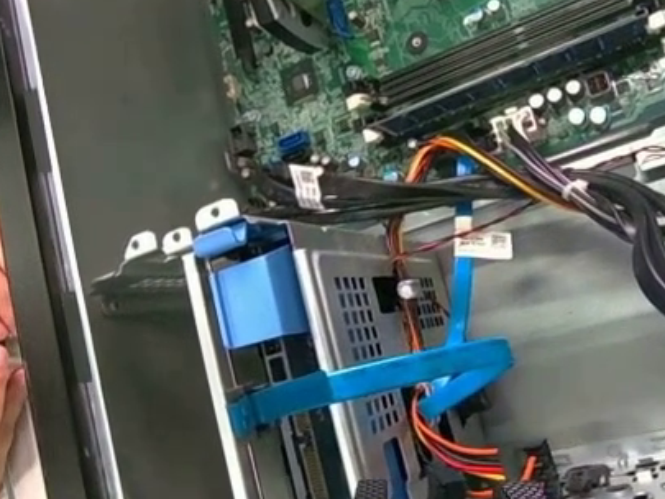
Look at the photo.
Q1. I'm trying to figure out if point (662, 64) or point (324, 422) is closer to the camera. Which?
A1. point (324, 422)

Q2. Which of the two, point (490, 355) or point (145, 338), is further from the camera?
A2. point (145, 338)

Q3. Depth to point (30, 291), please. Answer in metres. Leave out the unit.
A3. 0.238

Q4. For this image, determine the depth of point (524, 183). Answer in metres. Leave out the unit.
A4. 0.259

